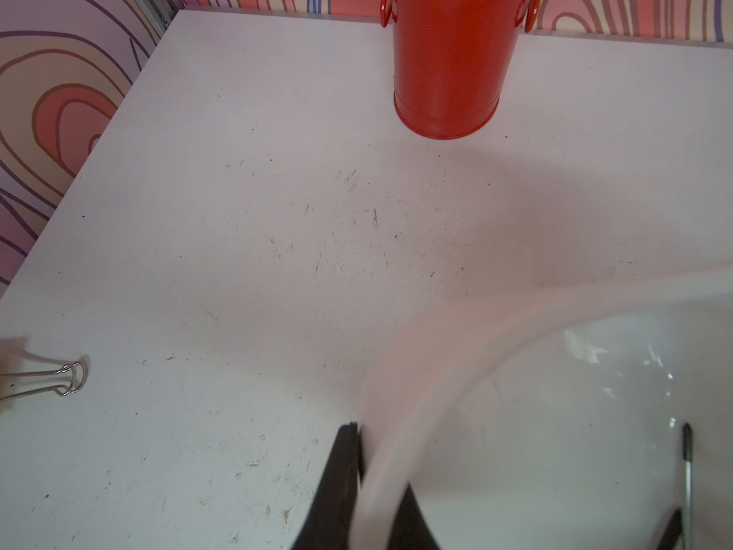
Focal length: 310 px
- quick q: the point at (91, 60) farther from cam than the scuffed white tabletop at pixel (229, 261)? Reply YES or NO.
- YES
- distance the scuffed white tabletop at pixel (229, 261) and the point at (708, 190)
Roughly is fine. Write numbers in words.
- Three hundred sixty-two millimetres
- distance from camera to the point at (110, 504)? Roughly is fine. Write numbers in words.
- Two hundred four millimetres
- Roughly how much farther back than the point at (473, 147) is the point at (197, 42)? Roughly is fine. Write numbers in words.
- Eighty-five millimetres
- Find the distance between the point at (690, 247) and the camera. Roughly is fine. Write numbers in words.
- Two hundred fourteen millimetres
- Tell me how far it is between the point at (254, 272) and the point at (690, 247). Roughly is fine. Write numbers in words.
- Three hundred twelve millimetres
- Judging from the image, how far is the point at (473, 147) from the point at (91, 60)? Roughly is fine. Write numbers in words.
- Four hundred thirty-three millimetres
